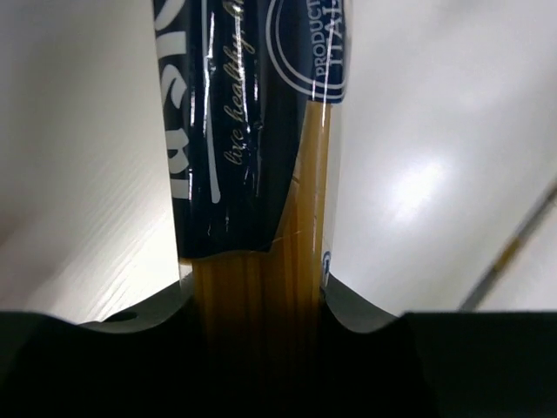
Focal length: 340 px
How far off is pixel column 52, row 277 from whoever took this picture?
10.5 in.
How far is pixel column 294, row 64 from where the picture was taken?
2.8 in.
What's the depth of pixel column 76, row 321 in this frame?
10.6 in.
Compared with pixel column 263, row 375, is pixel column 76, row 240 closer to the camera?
No.
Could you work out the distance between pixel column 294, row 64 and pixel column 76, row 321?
11.2 in.
